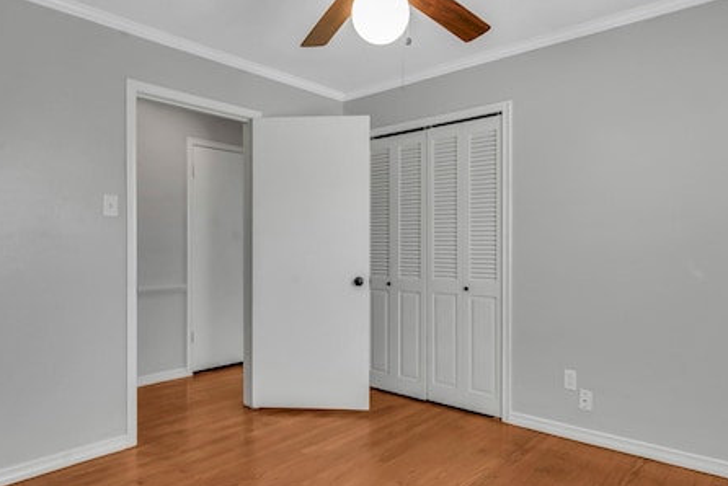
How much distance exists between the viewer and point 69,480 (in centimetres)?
237

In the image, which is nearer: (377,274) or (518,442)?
(518,442)

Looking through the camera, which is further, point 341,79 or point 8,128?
point 341,79

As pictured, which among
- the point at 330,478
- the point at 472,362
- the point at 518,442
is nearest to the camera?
the point at 330,478

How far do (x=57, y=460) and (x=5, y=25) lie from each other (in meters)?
2.17

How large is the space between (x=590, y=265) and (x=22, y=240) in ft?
9.84

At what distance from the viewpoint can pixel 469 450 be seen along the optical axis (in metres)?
2.68

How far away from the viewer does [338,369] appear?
3.41 m

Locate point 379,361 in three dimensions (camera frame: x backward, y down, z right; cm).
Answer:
(-388, 95, 12)

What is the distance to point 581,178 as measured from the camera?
2870mm

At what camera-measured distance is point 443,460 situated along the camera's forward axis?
2.55 meters

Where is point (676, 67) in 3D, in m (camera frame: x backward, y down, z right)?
(-2.56, -0.90, 1.61)

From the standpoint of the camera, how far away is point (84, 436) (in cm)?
261

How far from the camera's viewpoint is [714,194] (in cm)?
243

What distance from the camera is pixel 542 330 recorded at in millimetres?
2974

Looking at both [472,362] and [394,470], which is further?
[472,362]

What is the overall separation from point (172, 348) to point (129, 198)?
1877mm

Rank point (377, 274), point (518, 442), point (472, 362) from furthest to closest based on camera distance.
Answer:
point (377, 274)
point (472, 362)
point (518, 442)

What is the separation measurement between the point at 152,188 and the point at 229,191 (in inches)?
28.8

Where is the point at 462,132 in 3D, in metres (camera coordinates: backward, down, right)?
(-3.38, -0.74, 0.67)

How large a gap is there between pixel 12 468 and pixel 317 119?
2.63 metres

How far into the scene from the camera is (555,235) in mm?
2947

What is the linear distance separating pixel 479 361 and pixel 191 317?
2579mm
